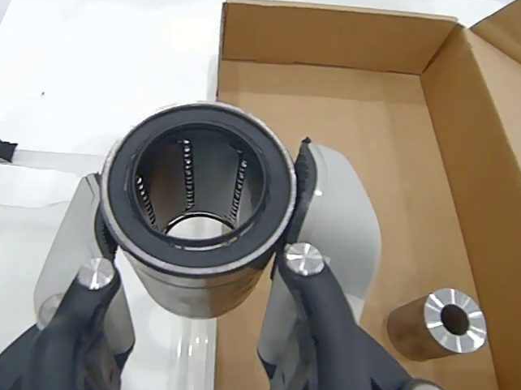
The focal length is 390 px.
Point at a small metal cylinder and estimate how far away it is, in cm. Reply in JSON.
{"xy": [445, 323], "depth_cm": 23.6}
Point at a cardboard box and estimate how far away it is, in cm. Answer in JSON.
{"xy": [517, 177], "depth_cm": 26.2}
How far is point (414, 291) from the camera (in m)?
0.28
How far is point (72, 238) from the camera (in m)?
0.10
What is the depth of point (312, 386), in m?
0.07
